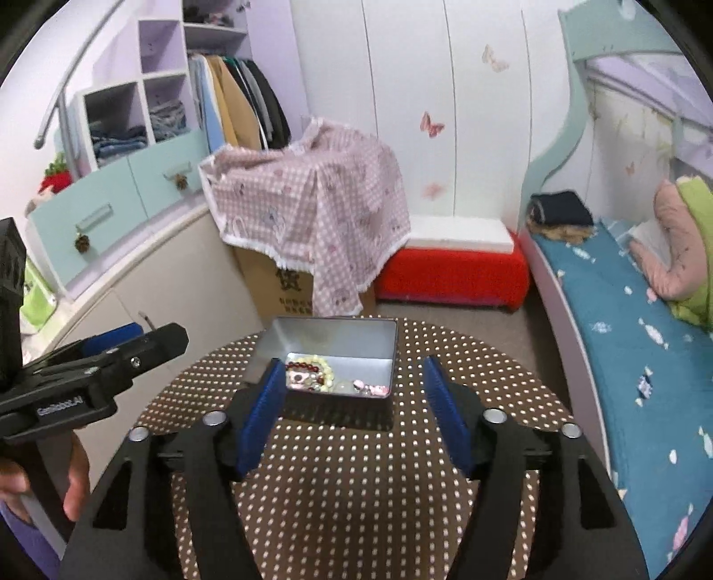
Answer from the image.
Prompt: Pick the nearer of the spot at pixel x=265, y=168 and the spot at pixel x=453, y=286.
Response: the spot at pixel x=265, y=168

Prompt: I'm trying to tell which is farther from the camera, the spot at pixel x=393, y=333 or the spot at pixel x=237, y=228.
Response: the spot at pixel x=237, y=228

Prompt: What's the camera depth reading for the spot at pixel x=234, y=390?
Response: 314 mm

